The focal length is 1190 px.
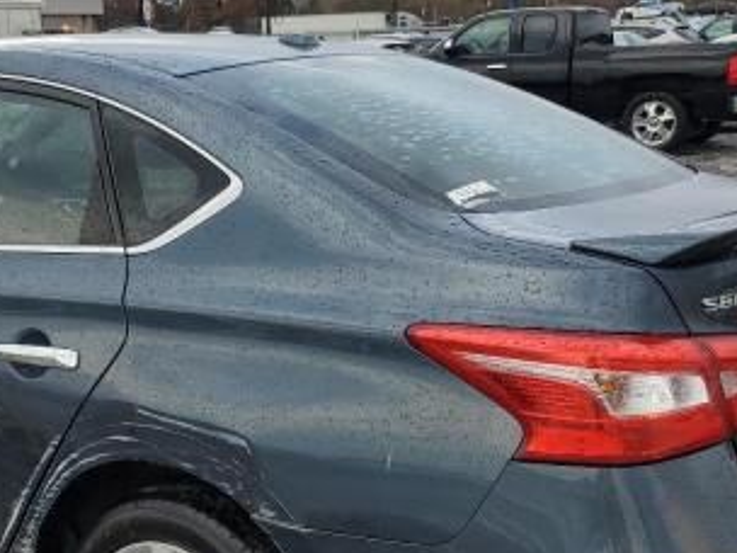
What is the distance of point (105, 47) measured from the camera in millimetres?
3045

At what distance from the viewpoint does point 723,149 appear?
16480 mm

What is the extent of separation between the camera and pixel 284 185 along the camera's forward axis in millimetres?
2438

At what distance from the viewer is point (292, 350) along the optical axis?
7.50 ft

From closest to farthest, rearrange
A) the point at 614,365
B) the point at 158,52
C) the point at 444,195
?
the point at 614,365, the point at 444,195, the point at 158,52

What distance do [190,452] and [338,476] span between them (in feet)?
1.10

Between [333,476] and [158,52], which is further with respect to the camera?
[158,52]

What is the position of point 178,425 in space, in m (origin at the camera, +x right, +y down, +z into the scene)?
(-0.38, 0.30, 2.37)

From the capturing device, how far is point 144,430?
241 centimetres

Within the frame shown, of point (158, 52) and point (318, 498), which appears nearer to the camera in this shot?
point (318, 498)

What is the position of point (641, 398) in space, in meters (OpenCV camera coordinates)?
(0.45, 0.21, 2.07)

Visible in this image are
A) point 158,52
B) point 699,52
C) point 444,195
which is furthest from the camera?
point 699,52

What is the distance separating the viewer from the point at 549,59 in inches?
622

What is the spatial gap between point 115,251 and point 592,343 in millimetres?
1070

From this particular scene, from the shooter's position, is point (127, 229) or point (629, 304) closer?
point (629, 304)

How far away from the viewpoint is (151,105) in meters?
2.65

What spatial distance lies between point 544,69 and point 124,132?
13644 millimetres

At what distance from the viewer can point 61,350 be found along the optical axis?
2557mm

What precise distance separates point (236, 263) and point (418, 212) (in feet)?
1.24

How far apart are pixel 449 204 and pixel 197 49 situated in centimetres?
100

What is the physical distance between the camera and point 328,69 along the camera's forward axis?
124 inches

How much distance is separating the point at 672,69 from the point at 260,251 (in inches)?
539

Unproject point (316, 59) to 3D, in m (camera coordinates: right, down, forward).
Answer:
(-0.14, -0.58, 3.24)
